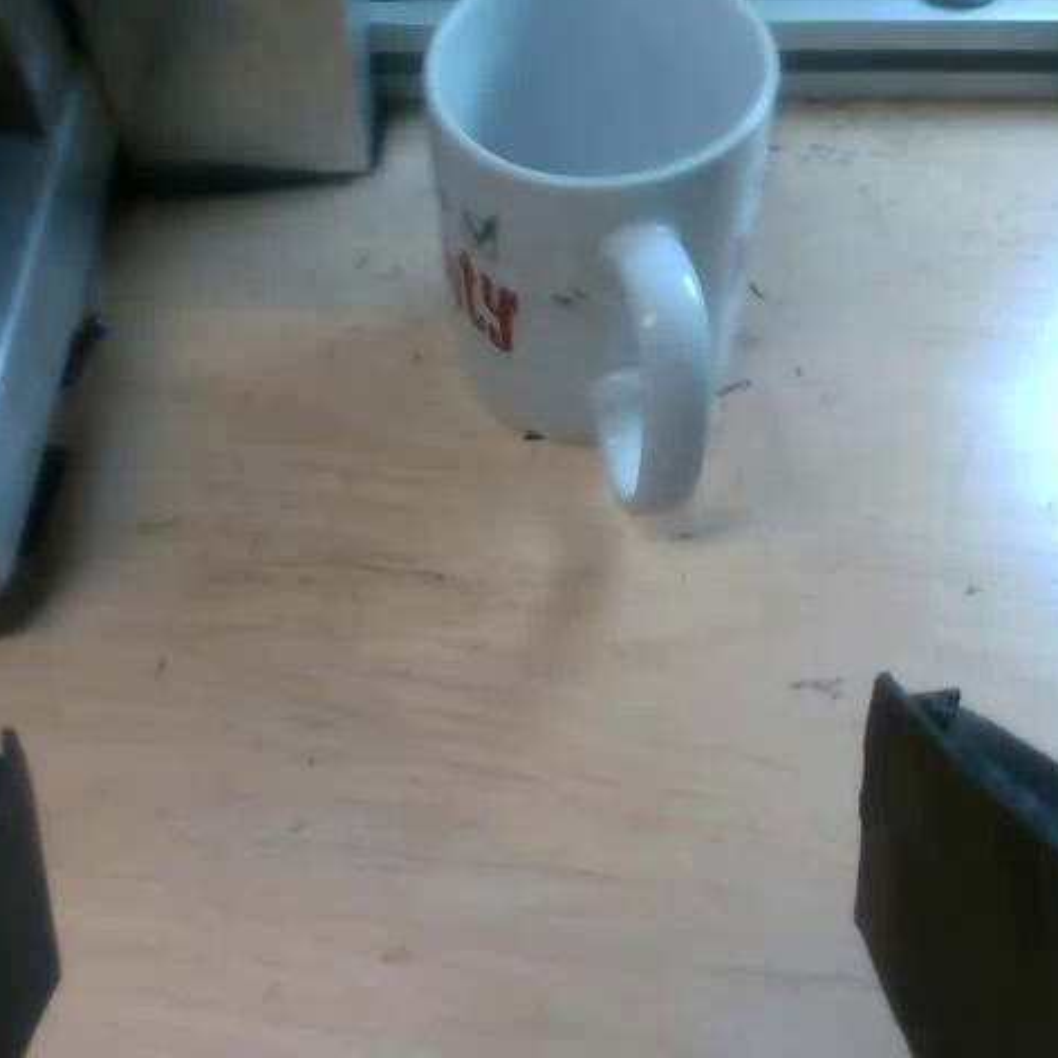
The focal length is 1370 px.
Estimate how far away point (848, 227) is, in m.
0.416
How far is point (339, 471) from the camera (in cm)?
38.4
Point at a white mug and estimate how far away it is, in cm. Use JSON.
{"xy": [586, 207], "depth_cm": 30.5}
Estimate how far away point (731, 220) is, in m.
0.328
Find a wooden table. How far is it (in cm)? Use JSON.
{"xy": [362, 700], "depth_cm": 34.5}
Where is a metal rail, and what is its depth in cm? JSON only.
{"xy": [877, 23], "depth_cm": 42.5}
